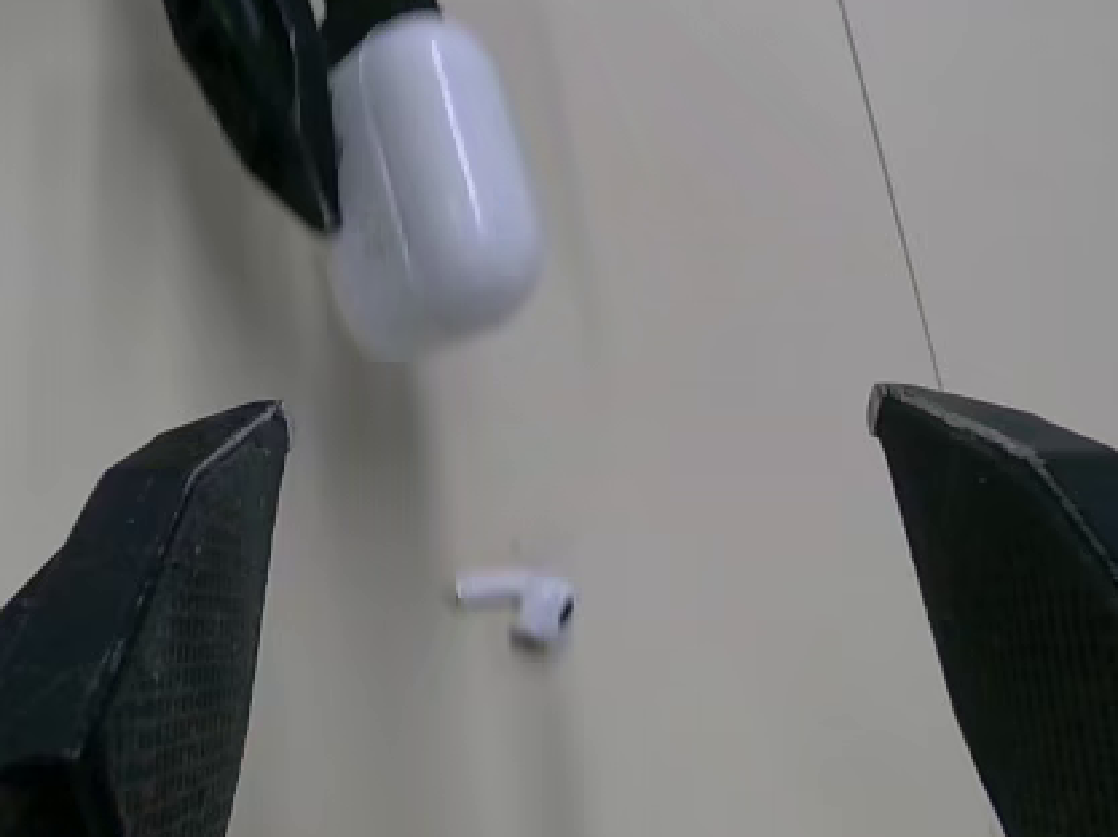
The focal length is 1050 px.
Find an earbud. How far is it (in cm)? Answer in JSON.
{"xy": [521, 604], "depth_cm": 25.0}
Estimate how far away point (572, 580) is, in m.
0.259
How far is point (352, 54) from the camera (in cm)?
18.3
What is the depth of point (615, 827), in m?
0.237
